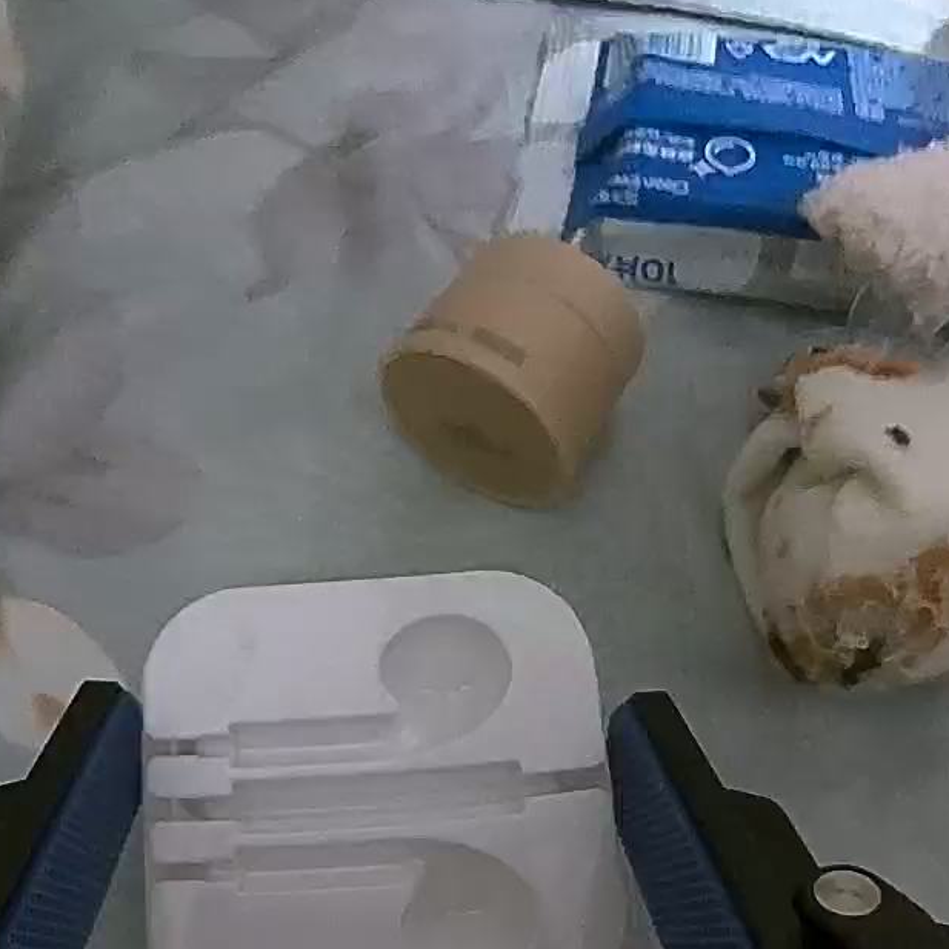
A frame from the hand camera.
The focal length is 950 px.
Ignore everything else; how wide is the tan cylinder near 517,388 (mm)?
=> 34 mm.
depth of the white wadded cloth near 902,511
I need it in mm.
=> 114 mm.
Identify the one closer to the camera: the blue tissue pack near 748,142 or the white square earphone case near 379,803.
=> The white square earphone case.
